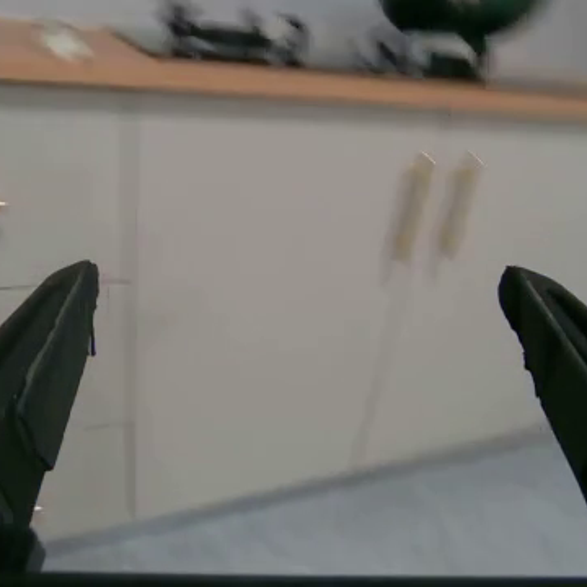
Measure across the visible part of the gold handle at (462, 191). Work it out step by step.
Physical size ≈ 16.7 cm
Edges: (445, 255), (473, 154)
Apparent size = √((473 − 445)² + (255 − 154)²) = 105 px
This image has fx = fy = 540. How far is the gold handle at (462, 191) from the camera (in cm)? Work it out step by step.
Depth = focal length × physical size / apparent size = 540 × 16.7 / 105 = 85.9 cm
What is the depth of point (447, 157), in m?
0.772
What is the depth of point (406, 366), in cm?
100.2
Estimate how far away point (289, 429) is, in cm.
98.9
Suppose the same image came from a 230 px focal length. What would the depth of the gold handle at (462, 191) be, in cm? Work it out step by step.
Depth = focal length × physical size / apparent size = 230 × 16.7 / 105 = 36.6 cm
